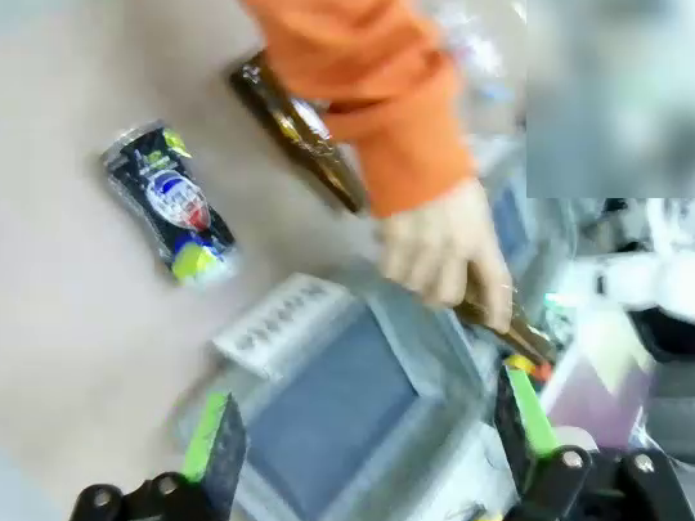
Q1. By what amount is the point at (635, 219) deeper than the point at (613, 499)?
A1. about 176.0 cm

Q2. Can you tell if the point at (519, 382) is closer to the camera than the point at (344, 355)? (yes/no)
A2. yes

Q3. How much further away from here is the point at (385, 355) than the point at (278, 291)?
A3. about 9.3 cm

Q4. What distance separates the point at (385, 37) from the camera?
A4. about 26.6 cm

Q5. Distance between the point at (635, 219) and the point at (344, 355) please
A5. about 191.3 cm

